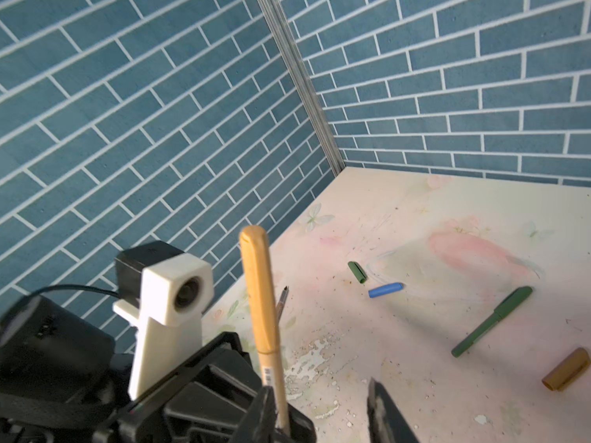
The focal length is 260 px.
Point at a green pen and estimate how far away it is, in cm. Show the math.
Location: (521, 292)
Opposite edges: (452, 355), (529, 286)
Size in the image = √((529 − 452)² + (355 − 286)²) = 103 px
Physical size ≈ 14.2 cm
Depth = focal length × physical size / size in the image = 260 × 14.2 / 103 = 35.8 cm
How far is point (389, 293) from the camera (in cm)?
47.0
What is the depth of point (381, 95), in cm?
60.1
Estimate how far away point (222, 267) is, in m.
0.724
